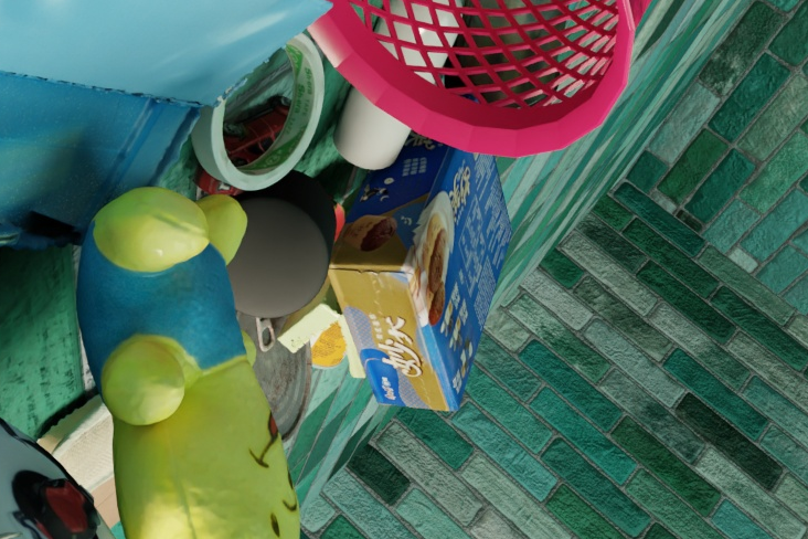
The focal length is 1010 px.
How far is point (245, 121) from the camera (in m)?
0.553
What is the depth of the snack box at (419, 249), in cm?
79.4
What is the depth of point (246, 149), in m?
0.606
